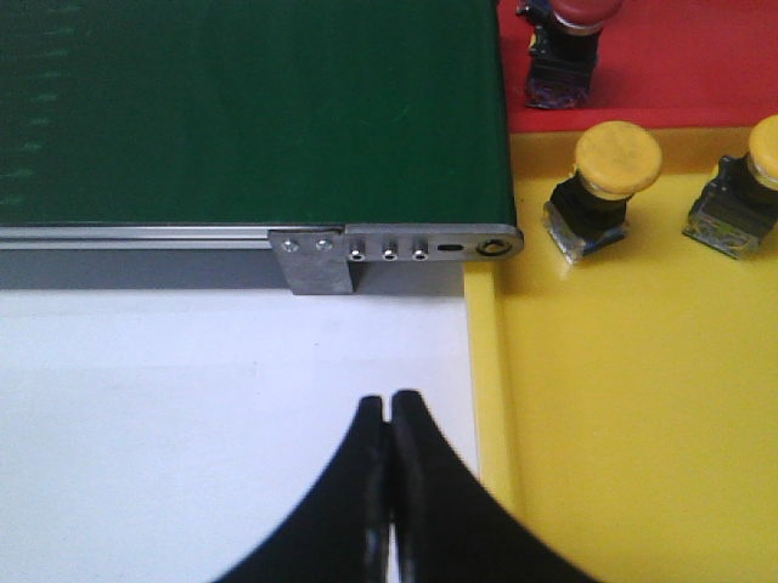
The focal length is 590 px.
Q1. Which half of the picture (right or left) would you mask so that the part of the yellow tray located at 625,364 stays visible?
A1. left

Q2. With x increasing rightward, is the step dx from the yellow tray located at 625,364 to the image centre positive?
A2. no

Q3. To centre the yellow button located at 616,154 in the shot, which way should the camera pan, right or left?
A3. right

